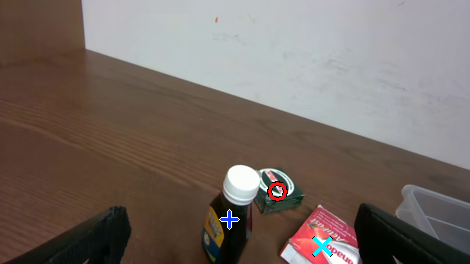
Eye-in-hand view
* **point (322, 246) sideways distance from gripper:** 0.093 m right
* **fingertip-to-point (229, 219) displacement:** 0.006 m left, 0.085 m down, 0.081 m forward
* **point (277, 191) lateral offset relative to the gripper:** 0.056 m right
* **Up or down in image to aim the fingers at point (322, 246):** down
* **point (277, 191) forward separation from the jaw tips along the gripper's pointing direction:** 0.182 m
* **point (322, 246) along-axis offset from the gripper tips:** 0.104 m
